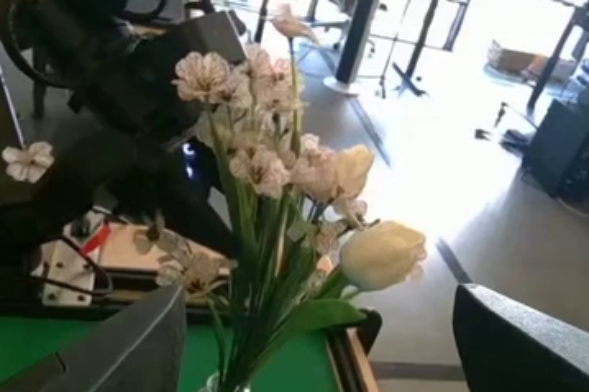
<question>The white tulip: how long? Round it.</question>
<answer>4 cm</answer>
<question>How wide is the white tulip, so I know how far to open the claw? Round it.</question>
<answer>3 cm</answer>
